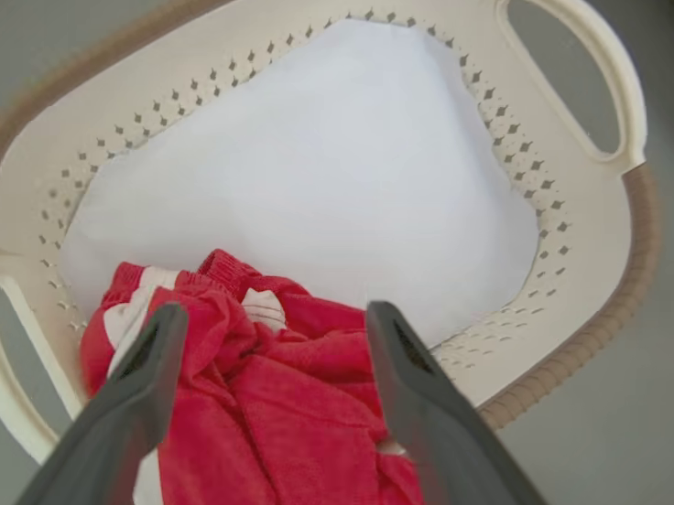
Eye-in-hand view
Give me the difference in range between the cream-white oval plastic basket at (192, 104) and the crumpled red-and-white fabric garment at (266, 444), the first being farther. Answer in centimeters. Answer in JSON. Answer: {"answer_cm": 9.6}
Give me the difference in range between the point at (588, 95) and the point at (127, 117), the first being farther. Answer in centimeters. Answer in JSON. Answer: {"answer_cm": 18.4}
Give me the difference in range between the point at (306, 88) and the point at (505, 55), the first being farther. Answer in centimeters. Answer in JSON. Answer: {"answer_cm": 4.5}
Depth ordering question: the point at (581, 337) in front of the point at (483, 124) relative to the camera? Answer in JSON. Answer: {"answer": true}
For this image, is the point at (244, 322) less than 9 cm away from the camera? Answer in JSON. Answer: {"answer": false}
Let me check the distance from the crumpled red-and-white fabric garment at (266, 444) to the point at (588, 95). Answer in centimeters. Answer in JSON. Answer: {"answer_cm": 41.4}
